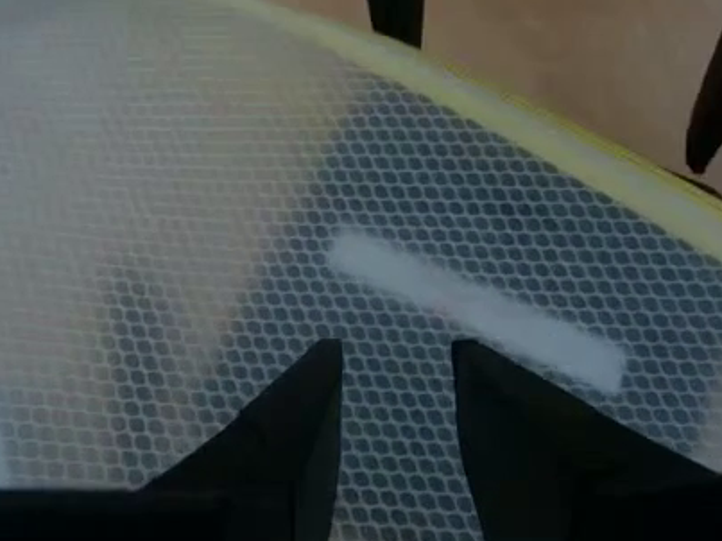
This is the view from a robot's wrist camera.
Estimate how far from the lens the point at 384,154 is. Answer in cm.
It's about 16.9 cm away.
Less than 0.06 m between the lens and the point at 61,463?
no
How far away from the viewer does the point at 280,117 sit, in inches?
Roughly 7.0 in.
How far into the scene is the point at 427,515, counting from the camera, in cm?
The depth is 14.1 cm.
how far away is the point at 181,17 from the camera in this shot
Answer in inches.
Estimated at 7.7 in.
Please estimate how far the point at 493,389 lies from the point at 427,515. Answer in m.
Just about 0.074 m.
